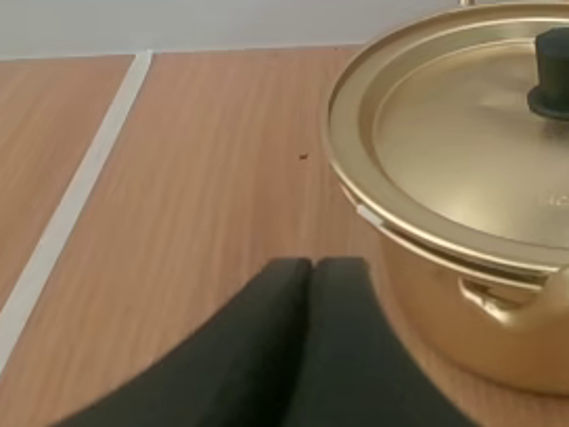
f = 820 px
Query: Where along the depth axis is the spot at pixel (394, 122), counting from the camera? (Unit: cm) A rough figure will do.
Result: 28 cm
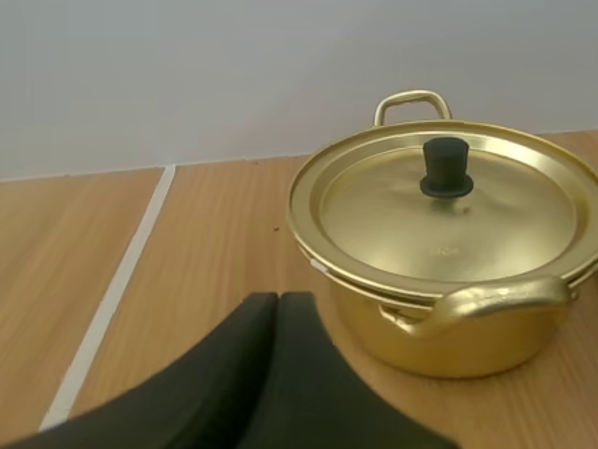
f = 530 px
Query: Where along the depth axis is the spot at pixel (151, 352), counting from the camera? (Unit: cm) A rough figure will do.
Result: 31 cm
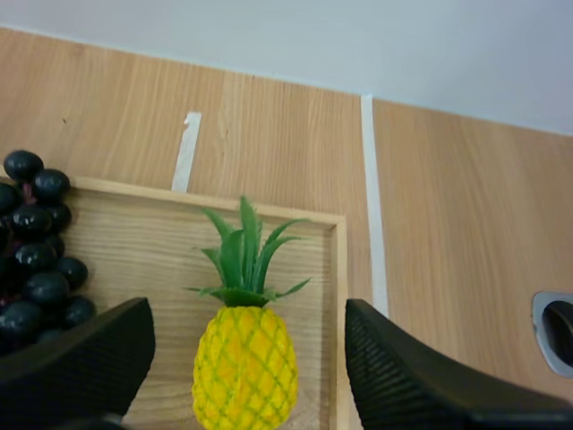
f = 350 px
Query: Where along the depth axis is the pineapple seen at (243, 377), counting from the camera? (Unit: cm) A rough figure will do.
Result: 17 cm
